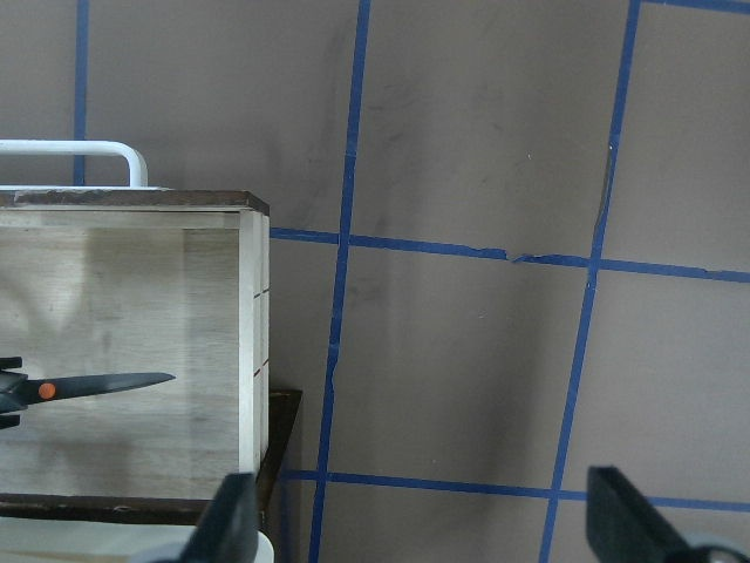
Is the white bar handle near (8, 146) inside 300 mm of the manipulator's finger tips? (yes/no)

no

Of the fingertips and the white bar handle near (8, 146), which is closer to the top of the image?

the white bar handle near (8, 146)

